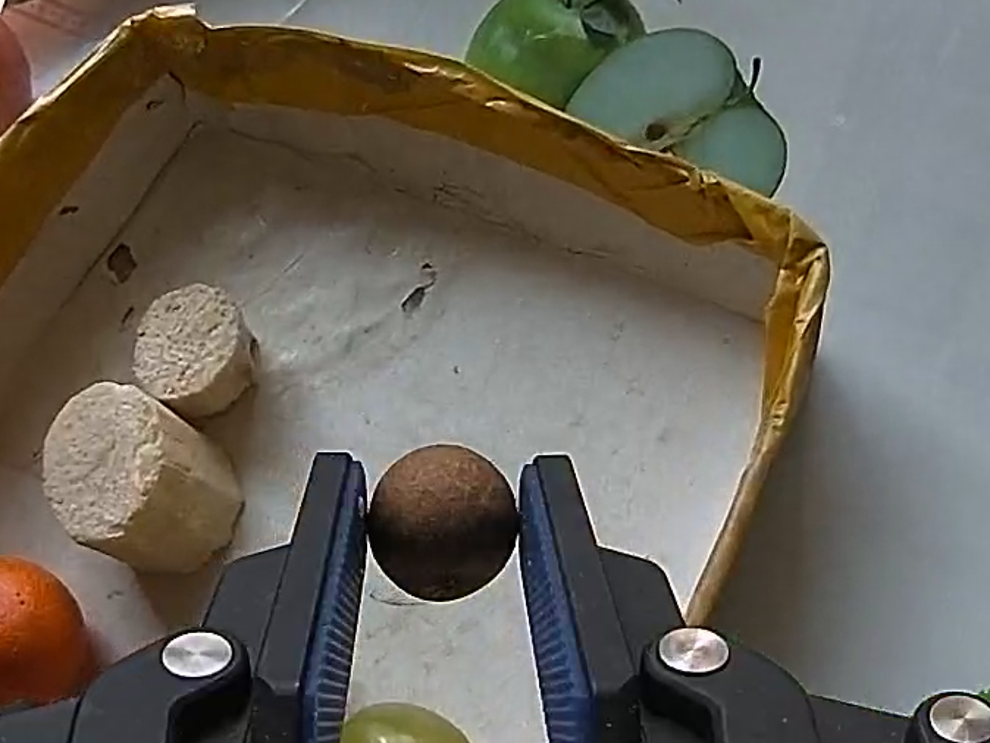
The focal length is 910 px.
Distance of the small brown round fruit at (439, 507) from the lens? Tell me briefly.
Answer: 11.5 cm or so.
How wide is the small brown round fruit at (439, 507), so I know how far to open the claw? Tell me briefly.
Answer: Probably around 2.0 cm.
